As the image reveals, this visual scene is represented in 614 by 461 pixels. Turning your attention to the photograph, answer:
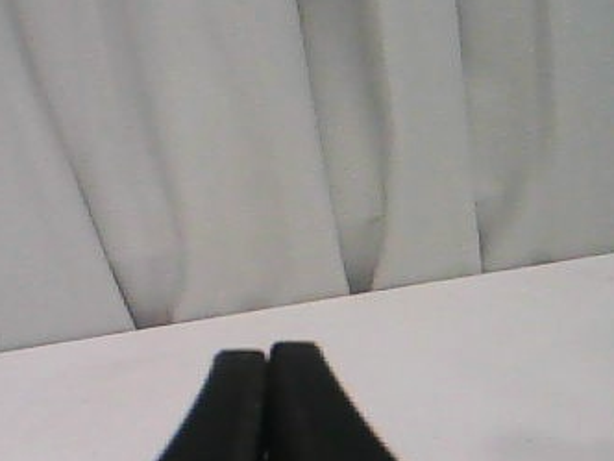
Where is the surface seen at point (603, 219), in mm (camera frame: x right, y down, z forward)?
(217, -8, 670)

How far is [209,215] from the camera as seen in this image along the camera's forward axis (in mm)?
639

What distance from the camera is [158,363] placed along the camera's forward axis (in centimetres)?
62.1

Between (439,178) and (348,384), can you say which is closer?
(348,384)

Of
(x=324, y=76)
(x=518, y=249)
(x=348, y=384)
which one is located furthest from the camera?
(x=518, y=249)

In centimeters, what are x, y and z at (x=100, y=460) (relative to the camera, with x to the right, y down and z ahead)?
(-11.9, 13.2, 52.2)

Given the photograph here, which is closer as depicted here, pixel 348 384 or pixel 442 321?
pixel 348 384

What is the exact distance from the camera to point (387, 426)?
511 mm

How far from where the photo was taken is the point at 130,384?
602mm

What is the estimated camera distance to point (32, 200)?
61.5 cm

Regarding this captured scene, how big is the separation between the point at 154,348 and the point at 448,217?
23.0 cm

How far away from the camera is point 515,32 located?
608 mm

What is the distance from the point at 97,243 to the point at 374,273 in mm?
203

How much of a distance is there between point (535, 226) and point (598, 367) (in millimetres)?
156

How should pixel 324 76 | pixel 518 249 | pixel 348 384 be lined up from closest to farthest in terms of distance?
pixel 348 384, pixel 324 76, pixel 518 249

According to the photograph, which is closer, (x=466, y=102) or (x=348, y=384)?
(x=348, y=384)

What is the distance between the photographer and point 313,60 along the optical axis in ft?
2.008

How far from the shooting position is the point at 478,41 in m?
0.609

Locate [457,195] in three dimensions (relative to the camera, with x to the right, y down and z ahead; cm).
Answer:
(10.7, -2.5, 64.7)

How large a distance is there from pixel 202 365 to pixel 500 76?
0.281 meters

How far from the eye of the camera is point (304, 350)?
0.122m

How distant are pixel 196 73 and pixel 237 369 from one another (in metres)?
0.496
